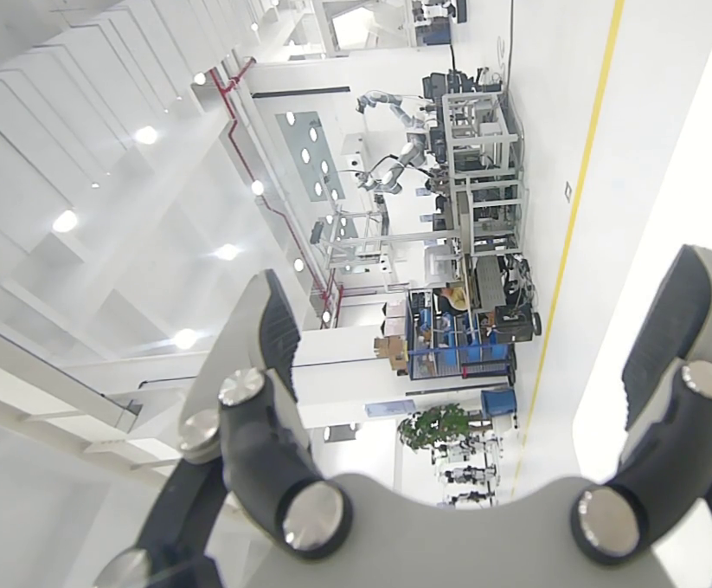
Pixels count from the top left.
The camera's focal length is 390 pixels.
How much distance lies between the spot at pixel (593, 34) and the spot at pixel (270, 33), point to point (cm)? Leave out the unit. 655.7
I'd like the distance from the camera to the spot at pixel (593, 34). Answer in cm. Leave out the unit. 166.5
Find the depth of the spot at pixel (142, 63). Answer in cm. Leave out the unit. 474.6
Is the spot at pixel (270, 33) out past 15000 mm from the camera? no
